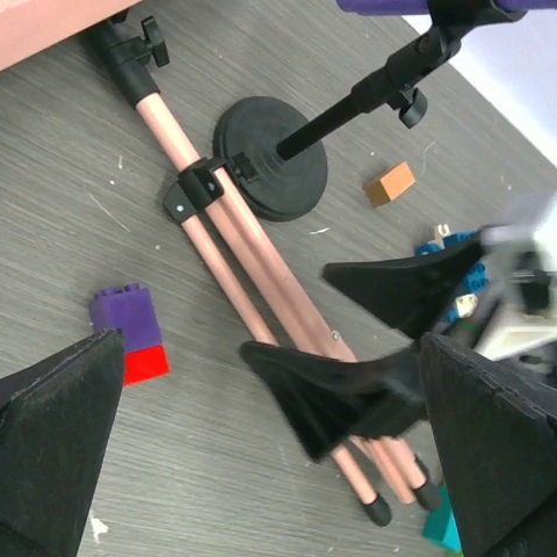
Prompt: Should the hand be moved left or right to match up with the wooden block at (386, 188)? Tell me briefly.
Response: Right, as far as I can tell.

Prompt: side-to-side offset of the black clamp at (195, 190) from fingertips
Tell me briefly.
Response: 5.9 centimetres left or so.

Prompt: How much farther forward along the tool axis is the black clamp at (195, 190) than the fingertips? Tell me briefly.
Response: Around 20.4 centimetres forward.

